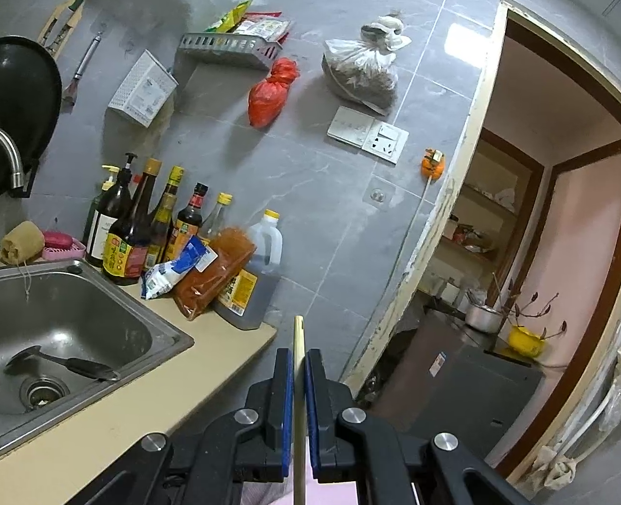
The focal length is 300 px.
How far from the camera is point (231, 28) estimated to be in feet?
1.935

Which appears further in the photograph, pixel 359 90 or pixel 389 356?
pixel 389 356

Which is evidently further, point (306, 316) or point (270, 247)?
point (306, 316)

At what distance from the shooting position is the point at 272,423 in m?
0.067

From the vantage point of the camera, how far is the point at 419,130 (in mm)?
621

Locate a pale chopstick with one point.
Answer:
(298, 429)

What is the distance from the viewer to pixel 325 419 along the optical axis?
2.75 inches

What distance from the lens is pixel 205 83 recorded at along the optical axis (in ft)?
2.350

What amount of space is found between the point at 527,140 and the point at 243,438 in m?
2.321

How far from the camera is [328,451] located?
60 millimetres

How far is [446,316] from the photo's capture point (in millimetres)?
1377

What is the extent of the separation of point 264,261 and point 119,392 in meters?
0.389

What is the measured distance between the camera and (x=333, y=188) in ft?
2.177

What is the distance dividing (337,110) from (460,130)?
0.298 m

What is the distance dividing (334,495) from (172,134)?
0.887 meters

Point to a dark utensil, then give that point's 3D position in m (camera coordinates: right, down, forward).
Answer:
(71, 364), at (-0.333, 0.147, 0.296)

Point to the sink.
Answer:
(59, 322)

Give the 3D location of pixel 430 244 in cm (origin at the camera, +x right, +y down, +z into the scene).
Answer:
(27.3, -2.3, 64.7)

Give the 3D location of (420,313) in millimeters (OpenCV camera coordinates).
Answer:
(713, 384, 1815)

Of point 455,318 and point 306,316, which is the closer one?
point 306,316
